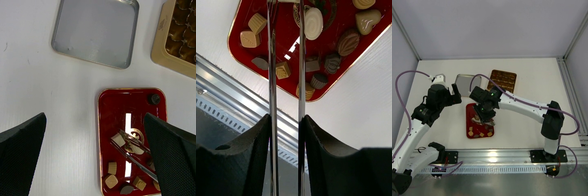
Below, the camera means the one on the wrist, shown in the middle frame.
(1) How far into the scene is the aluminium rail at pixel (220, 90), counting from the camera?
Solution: The depth is 12.3 inches.
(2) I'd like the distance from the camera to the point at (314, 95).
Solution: Depth: 10.2 inches.
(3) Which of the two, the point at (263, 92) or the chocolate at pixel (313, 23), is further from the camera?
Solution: The point at (263, 92), it's more distant.
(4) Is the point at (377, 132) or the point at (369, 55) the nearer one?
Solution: The point at (369, 55) sits closer.
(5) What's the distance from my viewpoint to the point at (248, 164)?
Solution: I'd estimate 2.4 inches.
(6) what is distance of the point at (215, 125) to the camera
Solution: Close to 14.9 inches.
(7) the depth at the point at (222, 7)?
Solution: Approximately 8.7 inches.
